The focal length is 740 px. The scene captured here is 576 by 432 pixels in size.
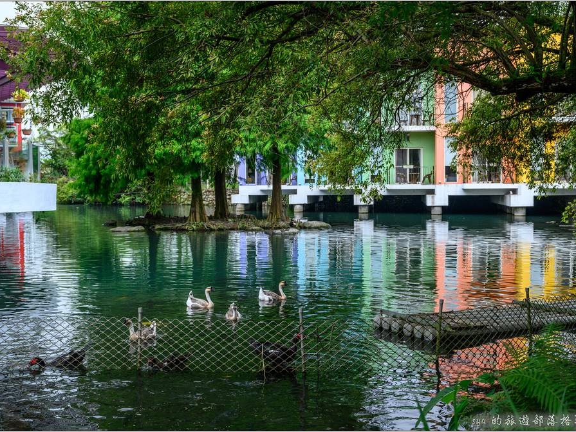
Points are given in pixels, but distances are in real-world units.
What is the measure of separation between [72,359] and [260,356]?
2.93 metres

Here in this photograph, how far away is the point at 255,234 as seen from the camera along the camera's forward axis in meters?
37.0

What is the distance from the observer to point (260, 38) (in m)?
11.2

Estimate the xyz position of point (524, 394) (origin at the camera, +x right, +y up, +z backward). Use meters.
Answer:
(2.21, -1.66, -6.90)

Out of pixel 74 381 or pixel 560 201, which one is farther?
pixel 560 201

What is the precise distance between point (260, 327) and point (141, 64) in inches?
227

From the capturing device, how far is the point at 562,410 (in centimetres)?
563

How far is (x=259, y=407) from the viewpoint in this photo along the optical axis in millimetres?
9619

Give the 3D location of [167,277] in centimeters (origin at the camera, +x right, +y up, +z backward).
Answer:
(-355, -182, -2184)

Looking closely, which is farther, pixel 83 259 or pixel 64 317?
pixel 83 259

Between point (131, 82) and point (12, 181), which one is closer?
point (131, 82)

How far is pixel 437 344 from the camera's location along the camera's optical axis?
10.5 meters

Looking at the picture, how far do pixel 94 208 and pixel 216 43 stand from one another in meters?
60.4

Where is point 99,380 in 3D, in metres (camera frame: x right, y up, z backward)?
(-2.78, -2.42, -10.91)

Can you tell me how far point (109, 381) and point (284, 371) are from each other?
2.58 m

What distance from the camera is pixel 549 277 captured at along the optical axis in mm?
21158

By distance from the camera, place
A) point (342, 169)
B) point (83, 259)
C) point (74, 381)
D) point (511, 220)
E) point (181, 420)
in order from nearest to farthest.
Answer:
point (181, 420)
point (74, 381)
point (342, 169)
point (83, 259)
point (511, 220)

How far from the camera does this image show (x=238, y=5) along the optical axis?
1035 cm

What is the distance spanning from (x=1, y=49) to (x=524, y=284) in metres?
14.3

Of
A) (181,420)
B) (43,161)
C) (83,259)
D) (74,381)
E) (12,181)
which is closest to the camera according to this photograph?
(181,420)

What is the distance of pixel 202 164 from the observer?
38.0 metres

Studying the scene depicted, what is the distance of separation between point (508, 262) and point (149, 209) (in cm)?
2189

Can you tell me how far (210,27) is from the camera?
413 inches
